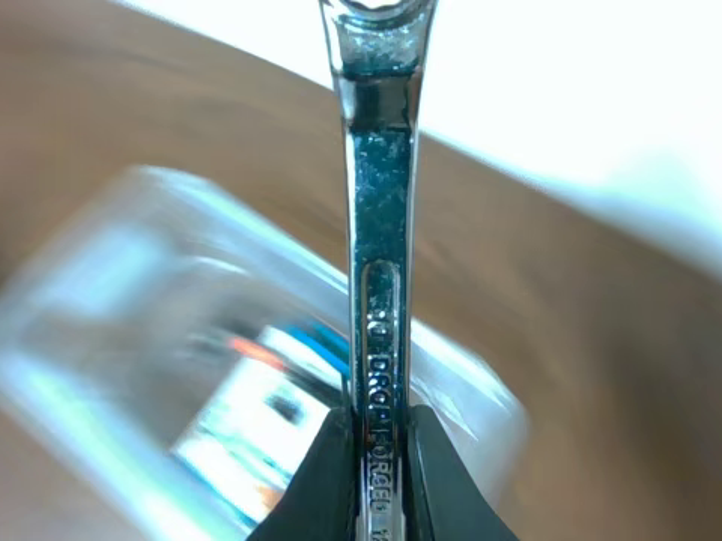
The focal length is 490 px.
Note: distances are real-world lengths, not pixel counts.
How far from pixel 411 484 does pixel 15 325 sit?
1.612 ft

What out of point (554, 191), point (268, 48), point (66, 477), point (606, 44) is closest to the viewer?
point (606, 44)

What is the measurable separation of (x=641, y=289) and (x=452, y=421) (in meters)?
0.205

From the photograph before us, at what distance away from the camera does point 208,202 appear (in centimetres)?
49.3

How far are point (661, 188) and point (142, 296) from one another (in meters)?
0.468

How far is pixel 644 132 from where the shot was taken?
0.375 meters

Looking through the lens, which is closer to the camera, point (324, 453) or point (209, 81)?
point (324, 453)

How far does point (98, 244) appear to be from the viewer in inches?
18.88

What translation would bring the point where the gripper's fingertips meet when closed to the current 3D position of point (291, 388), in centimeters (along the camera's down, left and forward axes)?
(6.1, 5.9, 30.4)

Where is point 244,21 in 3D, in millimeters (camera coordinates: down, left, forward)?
(-275, 129, 539)

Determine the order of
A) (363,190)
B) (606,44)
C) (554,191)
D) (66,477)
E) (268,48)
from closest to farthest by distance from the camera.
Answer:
(363,190)
(606,44)
(66,477)
(554,191)
(268,48)

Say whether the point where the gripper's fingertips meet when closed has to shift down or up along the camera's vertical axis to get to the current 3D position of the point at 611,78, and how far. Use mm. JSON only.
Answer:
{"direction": "up", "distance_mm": 177}

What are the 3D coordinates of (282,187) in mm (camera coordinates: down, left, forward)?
(-84, 79, 494)

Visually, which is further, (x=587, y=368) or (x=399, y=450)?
(x=587, y=368)

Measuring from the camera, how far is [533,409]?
0.381m

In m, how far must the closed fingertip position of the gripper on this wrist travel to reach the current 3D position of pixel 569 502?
0.325

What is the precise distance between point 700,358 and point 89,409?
1.651ft

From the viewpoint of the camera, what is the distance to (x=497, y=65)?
0.399 m

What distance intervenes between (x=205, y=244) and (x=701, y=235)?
0.452m

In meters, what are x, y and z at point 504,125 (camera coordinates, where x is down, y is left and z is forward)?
(-0.134, -0.133, 0.446)

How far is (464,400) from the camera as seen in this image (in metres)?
0.388

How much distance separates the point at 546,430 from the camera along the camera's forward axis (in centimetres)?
37.3

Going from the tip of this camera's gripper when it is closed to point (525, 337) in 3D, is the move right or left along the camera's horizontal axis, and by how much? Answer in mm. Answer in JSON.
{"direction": "right", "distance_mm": 136}

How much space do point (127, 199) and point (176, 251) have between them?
0.295ft

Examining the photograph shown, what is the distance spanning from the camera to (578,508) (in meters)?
0.348

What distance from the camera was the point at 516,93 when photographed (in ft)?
1.348

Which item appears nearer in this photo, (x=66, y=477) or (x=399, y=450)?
(x=399, y=450)
